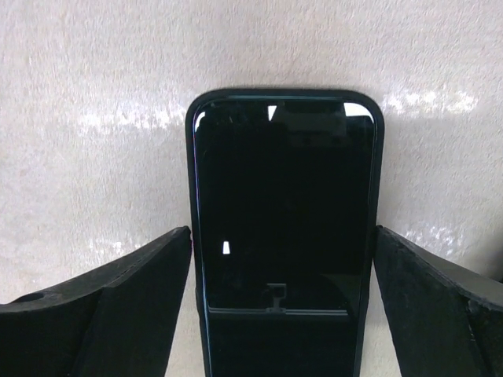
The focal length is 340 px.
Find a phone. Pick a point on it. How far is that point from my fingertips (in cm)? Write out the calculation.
Where the fingertips would meet: pixel (279, 253), depth ≈ 14.8 cm
Phone: pixel (285, 144), depth ≈ 13.0 cm
Ahead = object depth - fingertip depth = 13.0 - 14.8 = -1.8 cm
Right of the fingertips ≈ 0.3 cm
Down from the fingertips ≈ -4.4 cm
Total distance = √(ahead² + right² + down²) = √((-1.8)² + 0.3² + (-4.4)²) = 4.8 cm
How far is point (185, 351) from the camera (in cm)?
17.7
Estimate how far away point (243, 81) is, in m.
0.135
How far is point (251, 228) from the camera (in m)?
0.141
